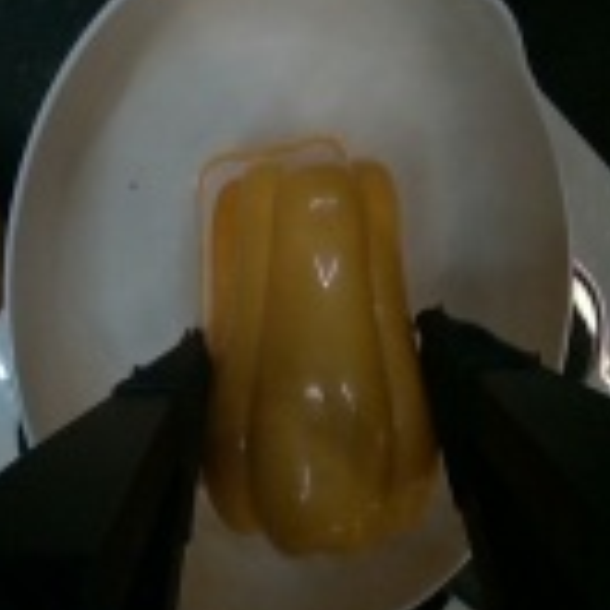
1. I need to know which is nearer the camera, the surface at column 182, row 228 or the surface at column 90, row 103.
surface at column 90, row 103
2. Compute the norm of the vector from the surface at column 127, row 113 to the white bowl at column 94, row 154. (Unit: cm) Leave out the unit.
1.0
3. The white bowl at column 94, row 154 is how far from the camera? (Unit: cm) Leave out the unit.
15.7
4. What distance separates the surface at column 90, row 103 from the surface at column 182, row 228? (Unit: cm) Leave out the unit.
3.6
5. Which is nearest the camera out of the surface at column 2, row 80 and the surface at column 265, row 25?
surface at column 265, row 25
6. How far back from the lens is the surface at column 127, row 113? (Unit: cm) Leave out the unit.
15.8
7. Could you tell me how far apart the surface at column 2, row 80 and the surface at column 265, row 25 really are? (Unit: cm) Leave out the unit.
8.1
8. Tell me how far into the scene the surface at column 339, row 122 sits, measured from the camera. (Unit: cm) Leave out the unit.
17.3
